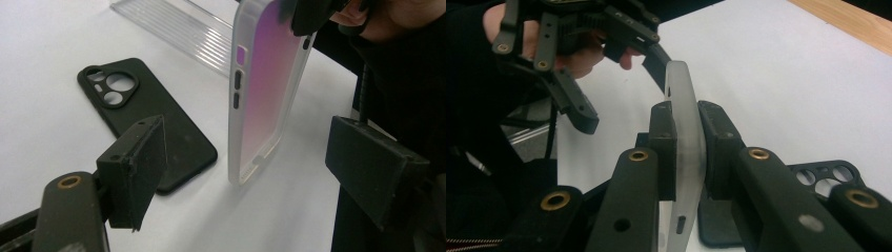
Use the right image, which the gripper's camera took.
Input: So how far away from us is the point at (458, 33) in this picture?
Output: Maybe 22.0 centimeters.
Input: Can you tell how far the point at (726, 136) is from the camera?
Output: 7.9 centimeters or so.
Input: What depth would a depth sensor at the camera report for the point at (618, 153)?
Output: That's 31.5 centimeters.
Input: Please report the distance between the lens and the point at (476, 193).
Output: It's about 28.8 centimeters away.
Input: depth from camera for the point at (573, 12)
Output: That's 16.9 centimeters.
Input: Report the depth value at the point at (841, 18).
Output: It's 43.2 centimeters away.
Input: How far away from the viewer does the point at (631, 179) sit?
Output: Roughly 6.4 centimeters.
